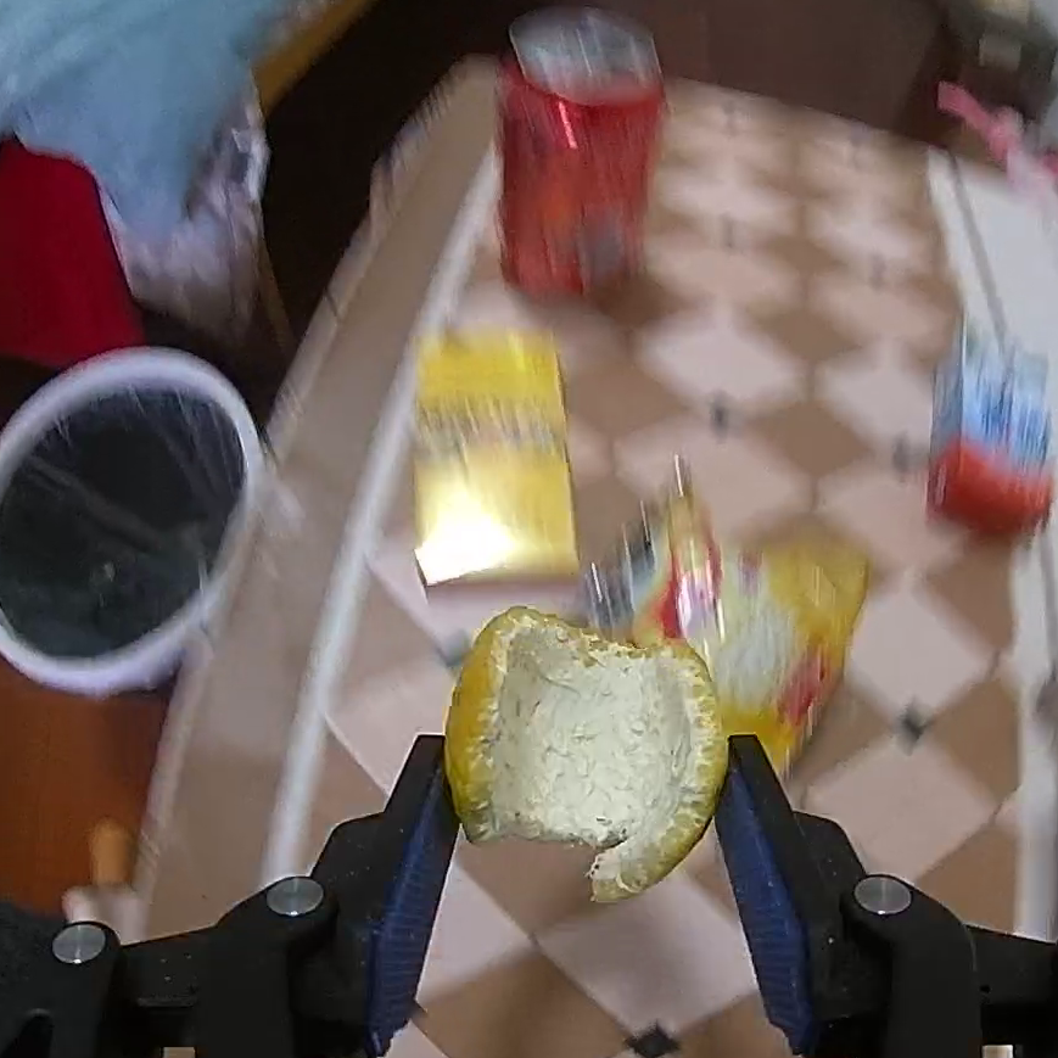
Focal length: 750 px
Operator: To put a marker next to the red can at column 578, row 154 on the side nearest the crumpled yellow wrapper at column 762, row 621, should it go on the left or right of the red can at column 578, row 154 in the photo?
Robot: right
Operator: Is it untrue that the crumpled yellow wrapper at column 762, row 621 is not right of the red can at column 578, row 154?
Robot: yes
